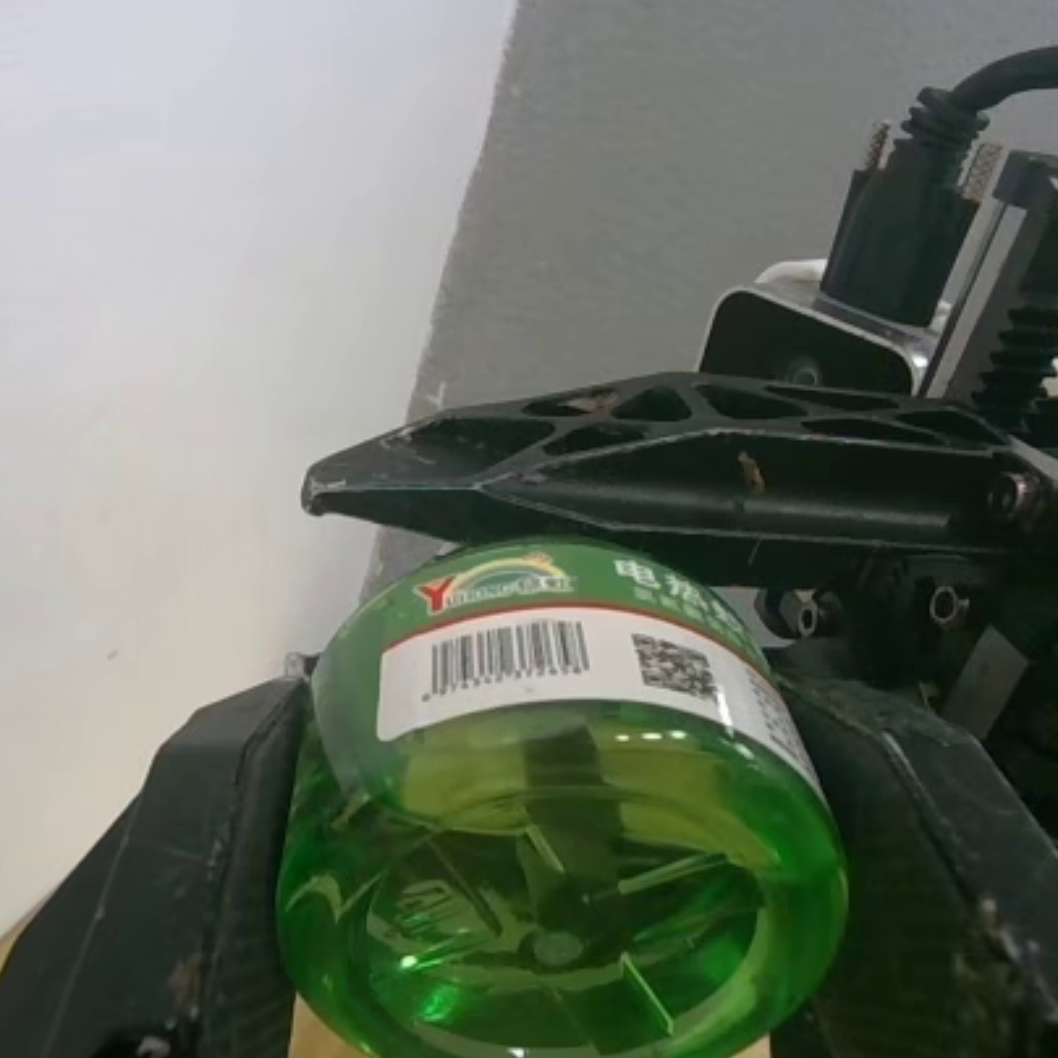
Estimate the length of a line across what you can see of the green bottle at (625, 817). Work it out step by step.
Real span ≈ 3.8 cm
Endpoints: (291, 817), (828, 817)
Span in pixels = 828 - 291 = 537 px
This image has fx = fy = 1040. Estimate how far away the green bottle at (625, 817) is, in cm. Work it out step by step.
Depth = focal length · real span / span in pixels = 1040 · 3.8 / 537 = 7.4 cm
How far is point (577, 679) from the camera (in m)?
0.071
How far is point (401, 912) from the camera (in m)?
0.077
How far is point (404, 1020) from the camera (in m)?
0.082
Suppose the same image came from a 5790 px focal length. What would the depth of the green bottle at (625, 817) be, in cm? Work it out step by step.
Depth = focal length · real span / span in pixels = 5790 · 3.8 / 537 = 41.0 cm
